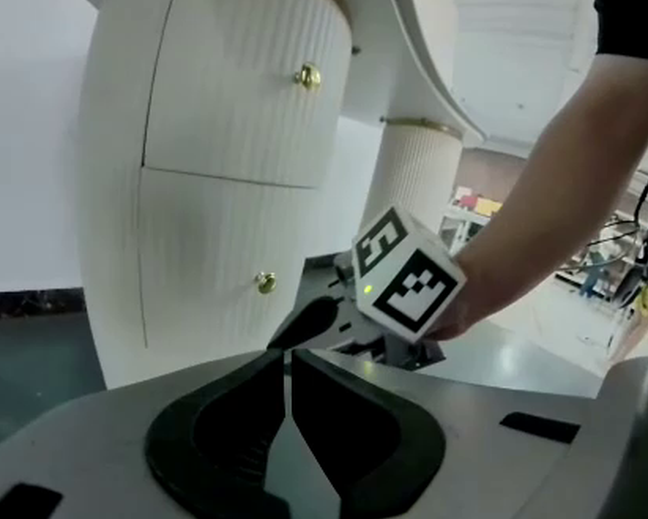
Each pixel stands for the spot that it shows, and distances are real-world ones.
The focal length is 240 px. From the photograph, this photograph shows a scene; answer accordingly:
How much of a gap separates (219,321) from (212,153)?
19.8 cm

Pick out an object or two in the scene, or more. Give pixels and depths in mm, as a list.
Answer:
- cabinet (215, 145): 195 mm

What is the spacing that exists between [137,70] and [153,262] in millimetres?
198

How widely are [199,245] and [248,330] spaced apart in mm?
140

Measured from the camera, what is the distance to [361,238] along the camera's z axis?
209mm

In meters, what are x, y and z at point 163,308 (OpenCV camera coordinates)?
(-0.183, 0.061, 0.236)

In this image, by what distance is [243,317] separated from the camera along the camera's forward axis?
29.3cm

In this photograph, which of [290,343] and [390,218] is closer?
[390,218]

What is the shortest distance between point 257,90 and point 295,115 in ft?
0.17

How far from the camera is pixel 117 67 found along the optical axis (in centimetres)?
13.0

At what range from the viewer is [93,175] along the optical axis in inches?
6.69

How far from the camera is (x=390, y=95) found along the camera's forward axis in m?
0.56

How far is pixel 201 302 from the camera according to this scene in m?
0.25

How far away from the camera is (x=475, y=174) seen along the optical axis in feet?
16.18

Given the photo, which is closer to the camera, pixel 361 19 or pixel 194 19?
pixel 194 19

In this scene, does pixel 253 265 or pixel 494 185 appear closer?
pixel 253 265

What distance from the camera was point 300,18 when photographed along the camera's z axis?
7.00 inches

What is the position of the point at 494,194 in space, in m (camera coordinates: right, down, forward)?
(3.747, -1.304, 4.689)
